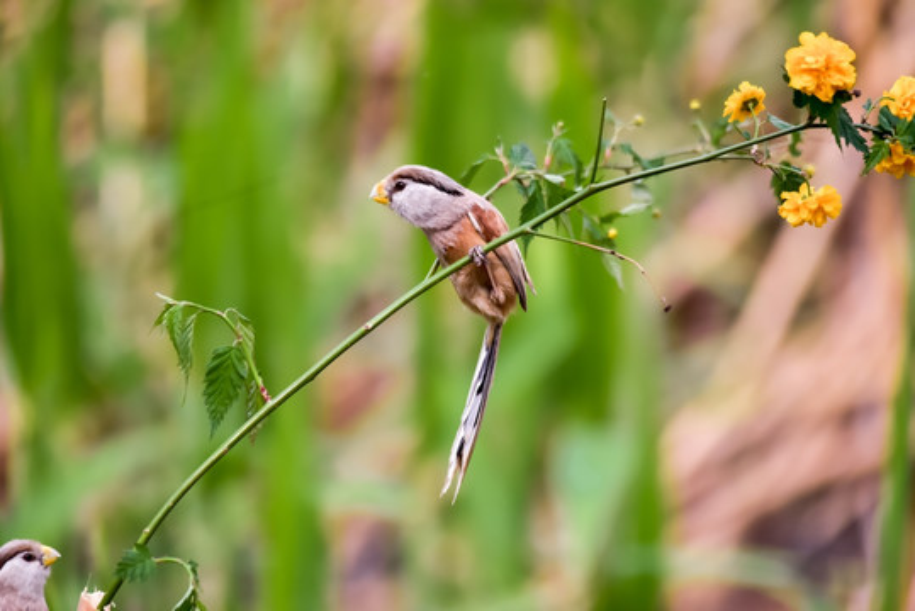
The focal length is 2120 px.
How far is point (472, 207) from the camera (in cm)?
105.6
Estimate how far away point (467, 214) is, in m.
1.06
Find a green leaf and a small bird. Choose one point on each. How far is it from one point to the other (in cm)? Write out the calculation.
Green leaf: at (224, 382), depth ≈ 99.4 cm
Small bird: at (472, 280), depth ≈ 106.5 cm
Offset across the image ≈ 12.6 cm
Depth offset = 106.5 - 99.4 = 7.1 cm
Straight-line distance = √(offset across the image² + depth offset²) = √(12.6² + 7.1²) = 14.5 cm
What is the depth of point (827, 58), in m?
0.97
